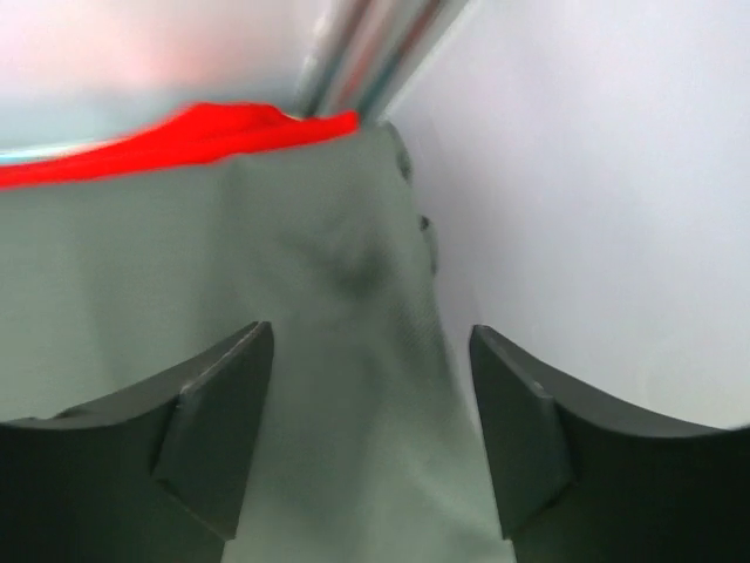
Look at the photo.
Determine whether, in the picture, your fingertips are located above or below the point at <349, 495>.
above
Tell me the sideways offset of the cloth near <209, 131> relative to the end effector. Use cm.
left 7.1 centimetres
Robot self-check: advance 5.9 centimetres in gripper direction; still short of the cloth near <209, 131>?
yep
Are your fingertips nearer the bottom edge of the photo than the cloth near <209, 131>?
yep
